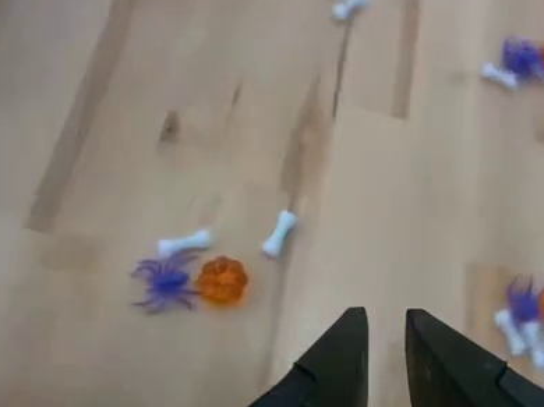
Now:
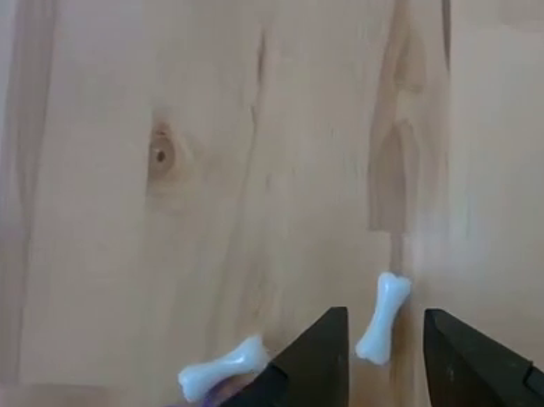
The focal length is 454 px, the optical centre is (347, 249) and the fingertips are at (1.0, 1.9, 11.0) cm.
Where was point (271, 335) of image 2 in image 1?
[215, 231]
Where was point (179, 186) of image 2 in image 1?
[177, 146]
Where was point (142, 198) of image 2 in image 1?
[154, 148]
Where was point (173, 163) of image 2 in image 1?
[176, 134]
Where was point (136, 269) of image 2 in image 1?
[142, 182]
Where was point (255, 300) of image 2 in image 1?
[210, 212]
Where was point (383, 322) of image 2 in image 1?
[280, 234]
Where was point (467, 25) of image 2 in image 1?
[346, 106]
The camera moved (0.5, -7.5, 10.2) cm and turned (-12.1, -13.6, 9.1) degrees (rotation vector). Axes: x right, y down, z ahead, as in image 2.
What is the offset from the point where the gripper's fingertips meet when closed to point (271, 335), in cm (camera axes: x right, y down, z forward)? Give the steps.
Same point in image 1: (215, 231)
Lens distortion: small
With the camera's turn undone = (215, 231) rotated by (12.1, 13.6, -9.1) degrees = (316, 148)
Disparity in y = 148 - 335 = -187 px
Pixels from centre = 148 - 249 = -101 px
Depth = (focal length * move down - pixels from centre * move ahead) / disparity = (454 * (-7.5) - (-101) * 10.2) / (-187) = (-3405 - (-1030.2)) / (-187) = -2374.8 / (-187) = 12.7 cm
Right of the camera = (x - centre x) * depth / focal length = (271 - 347) * 12.7 / 454 = -2.1 cm
Down from the camera = (y - centre y) * depth / focal length = (335 - 249) * 12.7 / 454 = 2.4 cm
Offset = (right, down, depth) - fingertips = (-2.1, 2.4, 12.7) - (1.0, 1.9, 11.0) = (-3.1, 0.5, 1.7) cm
Between the fingers? maybe
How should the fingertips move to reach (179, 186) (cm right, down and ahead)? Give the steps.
Same point in image 1: (177, 146)
Lens distortion: small
With the camera's turn undone = (177, 146) rotated by (12.1, 13.6, -9.1) degrees = (263, 70)
Disparity in y = 70 - 186 = -116 px
Pixels from centre = 70 - 249 = -179 px
Depth = (focal length * move down - pixels from centre * move ahead) / disparity = (454 * (-7.5) - (-179) * 10.2) / (-116) = (-3405 - (-1825.8)) / (-116) = -1579.2 / (-116) = 13.6 cm
Right of the camera = (x - centre x) * depth / focal length = (179 - 347) * 13.6 / 454 = -5.0 cm
Down from the camera = (y - centre y) * depth / focal length = (186 - 249) * 13.6 / 454 = -1.9 cm
Offset = (right, down, depth) - fingertips = (-5.0, -1.9, 13.6) - (1.0, 1.9, 11.0) = (-6.0, -3.8, 2.6) cm
Between the fingers? no
